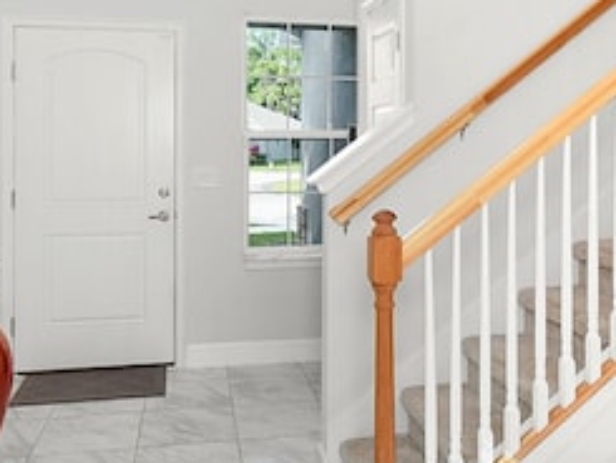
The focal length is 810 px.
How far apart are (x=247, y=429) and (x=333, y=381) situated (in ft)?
3.17

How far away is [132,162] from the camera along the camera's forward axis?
5001mm

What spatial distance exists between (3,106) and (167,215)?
115 cm

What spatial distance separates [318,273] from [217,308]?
673mm

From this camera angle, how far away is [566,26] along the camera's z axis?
10.4ft

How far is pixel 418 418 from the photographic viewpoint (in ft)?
9.75

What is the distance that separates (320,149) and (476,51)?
2.19 meters

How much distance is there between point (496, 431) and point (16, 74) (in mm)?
3539

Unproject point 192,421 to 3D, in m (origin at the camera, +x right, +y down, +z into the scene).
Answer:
(-0.57, 0.93, 4.20)

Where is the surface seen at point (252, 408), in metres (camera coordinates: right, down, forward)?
(-0.28, 0.91, 4.38)

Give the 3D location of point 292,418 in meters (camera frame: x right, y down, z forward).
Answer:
(-0.07, 0.93, 4.21)

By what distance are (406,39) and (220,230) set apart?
90.1 inches

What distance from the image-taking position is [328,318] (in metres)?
3.22

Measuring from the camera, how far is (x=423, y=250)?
83.6 inches

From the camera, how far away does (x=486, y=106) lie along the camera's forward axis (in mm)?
3145

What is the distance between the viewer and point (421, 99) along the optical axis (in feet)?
10.5

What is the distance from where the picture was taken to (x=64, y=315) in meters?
5.04

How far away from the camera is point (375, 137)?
3.19 meters
